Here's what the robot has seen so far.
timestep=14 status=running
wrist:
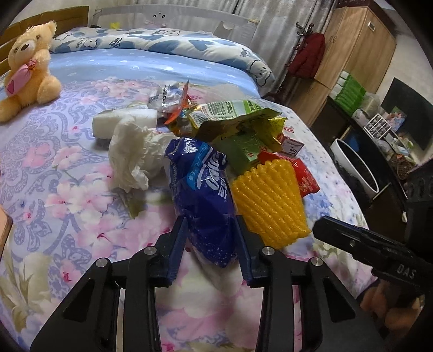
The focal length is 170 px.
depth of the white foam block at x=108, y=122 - 0.16 m
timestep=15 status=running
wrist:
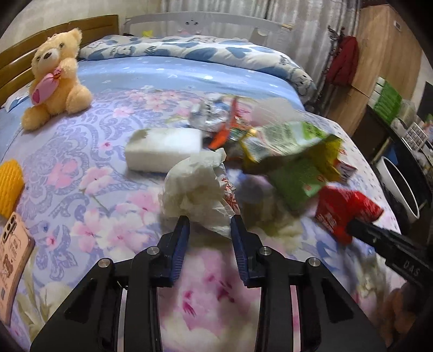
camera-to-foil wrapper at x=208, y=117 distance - 0.19 m
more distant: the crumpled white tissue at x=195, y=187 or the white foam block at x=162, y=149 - The white foam block
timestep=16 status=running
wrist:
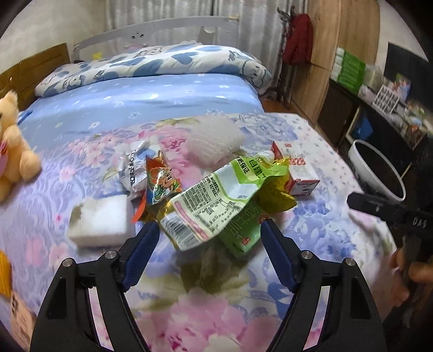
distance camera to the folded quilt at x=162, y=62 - 0.77 m
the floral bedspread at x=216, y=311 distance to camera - 0.12 m
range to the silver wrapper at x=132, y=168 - 0.18 m
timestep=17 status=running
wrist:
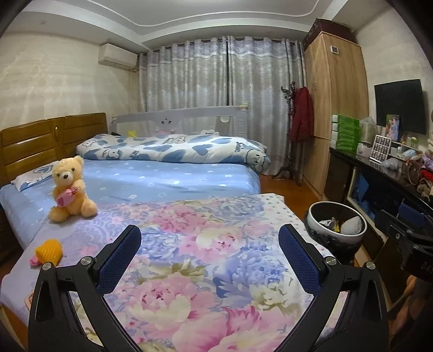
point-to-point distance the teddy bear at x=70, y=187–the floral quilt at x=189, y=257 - 0.44 m
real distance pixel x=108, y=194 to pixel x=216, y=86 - 2.20 m
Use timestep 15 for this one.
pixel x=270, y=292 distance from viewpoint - 0.05 m
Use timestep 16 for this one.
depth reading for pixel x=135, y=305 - 0.11 m
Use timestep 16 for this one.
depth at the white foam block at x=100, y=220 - 0.14 m
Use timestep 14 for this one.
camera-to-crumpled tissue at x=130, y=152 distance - 0.13 m
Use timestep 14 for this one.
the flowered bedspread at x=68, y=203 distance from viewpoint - 0.12 m
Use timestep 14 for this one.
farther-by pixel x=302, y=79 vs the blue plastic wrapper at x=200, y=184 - 1.62 m
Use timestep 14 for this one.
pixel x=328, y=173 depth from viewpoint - 0.28 m
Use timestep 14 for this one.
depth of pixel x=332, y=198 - 0.23 m
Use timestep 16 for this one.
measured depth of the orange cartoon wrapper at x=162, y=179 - 0.17 m
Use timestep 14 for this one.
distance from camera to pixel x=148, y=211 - 0.14 m
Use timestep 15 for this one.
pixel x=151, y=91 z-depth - 0.32 m
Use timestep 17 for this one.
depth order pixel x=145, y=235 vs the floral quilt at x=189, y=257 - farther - Pixel x=145, y=235
